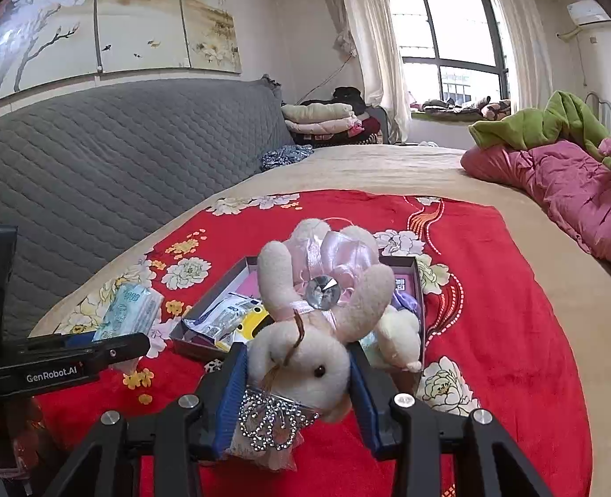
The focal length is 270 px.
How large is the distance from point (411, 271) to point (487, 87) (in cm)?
371.5

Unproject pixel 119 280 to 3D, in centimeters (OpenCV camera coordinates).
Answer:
(-39.4, 5.7, 47.6)

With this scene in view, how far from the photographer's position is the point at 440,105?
2.406 metres

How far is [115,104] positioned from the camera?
2.110ft

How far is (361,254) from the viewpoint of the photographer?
12.8 centimetres

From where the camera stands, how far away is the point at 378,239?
51.6 centimetres

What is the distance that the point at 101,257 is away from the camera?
601 millimetres

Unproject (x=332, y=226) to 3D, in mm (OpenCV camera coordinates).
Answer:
(60, -49, 596)

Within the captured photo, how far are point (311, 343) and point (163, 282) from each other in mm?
473

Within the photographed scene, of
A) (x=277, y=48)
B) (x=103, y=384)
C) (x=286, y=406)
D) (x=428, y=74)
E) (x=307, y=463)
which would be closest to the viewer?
(x=286, y=406)

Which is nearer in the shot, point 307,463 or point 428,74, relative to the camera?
point 307,463

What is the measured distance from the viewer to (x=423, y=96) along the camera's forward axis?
2782 millimetres

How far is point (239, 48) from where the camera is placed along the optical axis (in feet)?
5.238

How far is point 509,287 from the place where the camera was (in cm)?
33.1

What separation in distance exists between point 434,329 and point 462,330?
4.0cm

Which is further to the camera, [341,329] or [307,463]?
[307,463]

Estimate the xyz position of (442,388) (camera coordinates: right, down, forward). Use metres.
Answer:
(0.131, 0.128, 0.207)

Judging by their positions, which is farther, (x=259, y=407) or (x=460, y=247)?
(x=460, y=247)

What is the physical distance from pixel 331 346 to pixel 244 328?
244 mm

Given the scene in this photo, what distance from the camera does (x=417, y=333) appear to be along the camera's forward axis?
22.2 centimetres

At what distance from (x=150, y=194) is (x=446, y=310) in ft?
2.910

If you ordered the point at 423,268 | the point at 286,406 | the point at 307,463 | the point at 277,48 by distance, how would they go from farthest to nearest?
the point at 277,48, the point at 423,268, the point at 307,463, the point at 286,406

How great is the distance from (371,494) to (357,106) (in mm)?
2633
